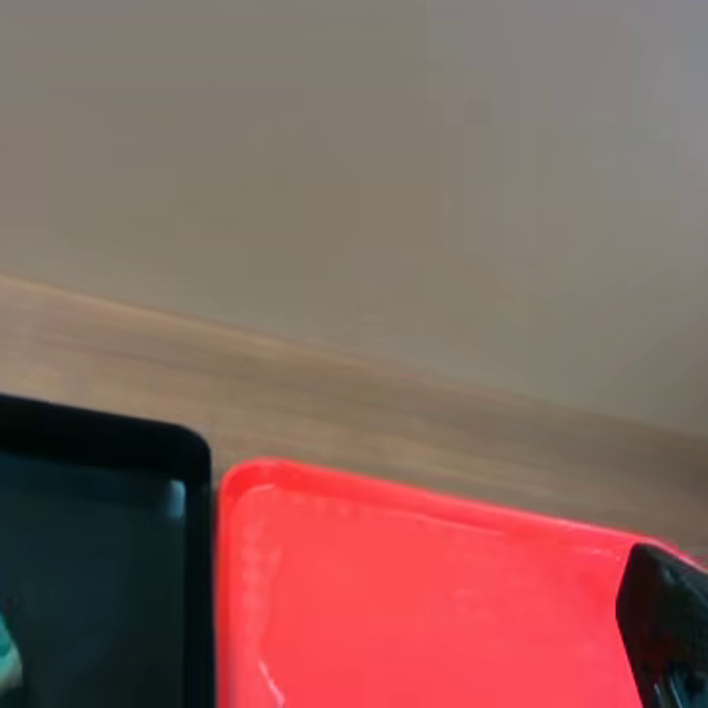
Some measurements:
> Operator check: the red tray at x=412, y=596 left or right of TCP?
right
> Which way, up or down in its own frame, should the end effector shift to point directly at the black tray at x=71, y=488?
down
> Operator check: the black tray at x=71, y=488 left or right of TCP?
left
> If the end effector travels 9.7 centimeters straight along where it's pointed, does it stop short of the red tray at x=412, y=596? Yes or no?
yes
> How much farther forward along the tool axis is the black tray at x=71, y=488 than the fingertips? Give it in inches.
9.7 inches
